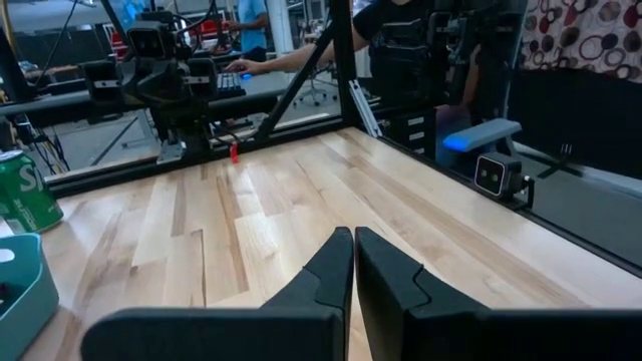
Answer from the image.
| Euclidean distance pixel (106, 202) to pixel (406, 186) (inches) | 19.3 |
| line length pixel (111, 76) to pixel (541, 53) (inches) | 95.6 |
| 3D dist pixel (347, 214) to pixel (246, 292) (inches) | 6.3 |
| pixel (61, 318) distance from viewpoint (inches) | 12.5 |
